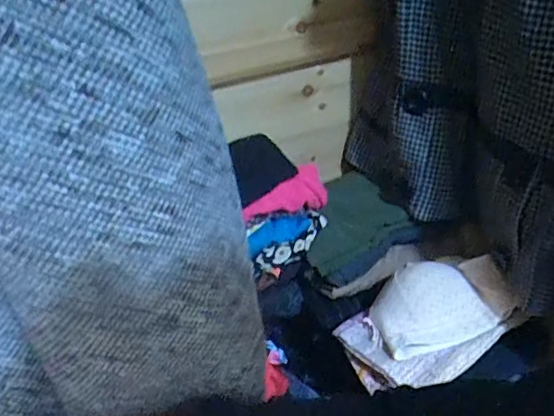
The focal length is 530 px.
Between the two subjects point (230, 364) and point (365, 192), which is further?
point (365, 192)

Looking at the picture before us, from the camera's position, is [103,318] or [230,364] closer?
[103,318]

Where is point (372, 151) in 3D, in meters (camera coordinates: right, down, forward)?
(0.160, -0.095, 0.884)

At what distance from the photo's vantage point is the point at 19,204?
0.238 metres

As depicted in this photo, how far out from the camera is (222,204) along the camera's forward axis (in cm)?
32.7

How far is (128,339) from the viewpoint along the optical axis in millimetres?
295

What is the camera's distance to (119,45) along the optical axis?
23.8cm

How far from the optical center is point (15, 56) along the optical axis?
21.7 centimetres

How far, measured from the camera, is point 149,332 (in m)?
0.299

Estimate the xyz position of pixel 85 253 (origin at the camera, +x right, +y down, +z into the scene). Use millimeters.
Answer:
(-94, 22, 261)

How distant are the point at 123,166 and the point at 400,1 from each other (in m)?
0.575

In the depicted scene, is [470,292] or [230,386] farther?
[470,292]

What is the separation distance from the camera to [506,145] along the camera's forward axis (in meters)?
0.633

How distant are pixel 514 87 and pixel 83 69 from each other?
512 millimetres

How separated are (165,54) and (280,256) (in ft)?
1.739

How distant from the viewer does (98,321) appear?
280 millimetres

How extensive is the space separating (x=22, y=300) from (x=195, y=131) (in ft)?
0.405

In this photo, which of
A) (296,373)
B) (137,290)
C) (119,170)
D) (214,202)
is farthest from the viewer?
(296,373)

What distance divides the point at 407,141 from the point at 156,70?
0.588m

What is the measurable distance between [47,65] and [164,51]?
0.185ft

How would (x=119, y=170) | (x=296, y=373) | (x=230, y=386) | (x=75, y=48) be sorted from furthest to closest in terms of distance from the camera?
1. (x=296, y=373)
2. (x=230, y=386)
3. (x=119, y=170)
4. (x=75, y=48)

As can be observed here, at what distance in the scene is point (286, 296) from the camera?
79.9 centimetres

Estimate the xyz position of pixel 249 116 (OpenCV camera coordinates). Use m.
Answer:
(-0.043, -0.146, 0.847)
